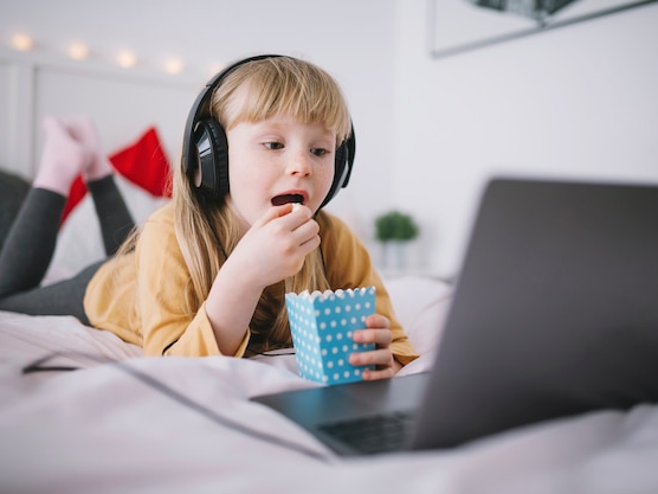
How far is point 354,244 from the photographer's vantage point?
119 cm

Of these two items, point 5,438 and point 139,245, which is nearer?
point 5,438

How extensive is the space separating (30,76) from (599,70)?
2.02m

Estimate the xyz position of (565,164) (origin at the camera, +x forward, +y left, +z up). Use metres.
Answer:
(2.13, -0.88, 0.31)

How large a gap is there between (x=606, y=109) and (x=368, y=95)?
4.08ft

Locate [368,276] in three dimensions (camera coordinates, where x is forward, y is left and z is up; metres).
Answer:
(1.16, -0.08, -0.06)

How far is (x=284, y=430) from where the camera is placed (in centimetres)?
49

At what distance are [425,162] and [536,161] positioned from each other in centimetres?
67

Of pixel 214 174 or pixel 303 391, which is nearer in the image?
pixel 303 391

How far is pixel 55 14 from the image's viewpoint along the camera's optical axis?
215 centimetres

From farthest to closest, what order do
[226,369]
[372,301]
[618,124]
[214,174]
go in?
[618,124]
[214,174]
[372,301]
[226,369]

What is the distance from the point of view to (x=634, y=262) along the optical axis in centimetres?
47

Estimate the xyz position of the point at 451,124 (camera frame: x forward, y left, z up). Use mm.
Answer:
(2644, -566, 563)

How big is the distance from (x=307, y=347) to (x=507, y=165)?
6.02 ft

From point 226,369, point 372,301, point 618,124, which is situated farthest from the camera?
point 618,124

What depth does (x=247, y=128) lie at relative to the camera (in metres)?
0.95

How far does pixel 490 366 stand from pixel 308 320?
13.1 inches

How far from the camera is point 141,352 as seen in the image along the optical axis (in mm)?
1002

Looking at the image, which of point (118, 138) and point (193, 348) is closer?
point (193, 348)

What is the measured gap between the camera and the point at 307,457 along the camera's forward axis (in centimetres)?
44

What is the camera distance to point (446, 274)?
2608mm

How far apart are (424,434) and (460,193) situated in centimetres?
227

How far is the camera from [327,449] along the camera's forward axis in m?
0.46
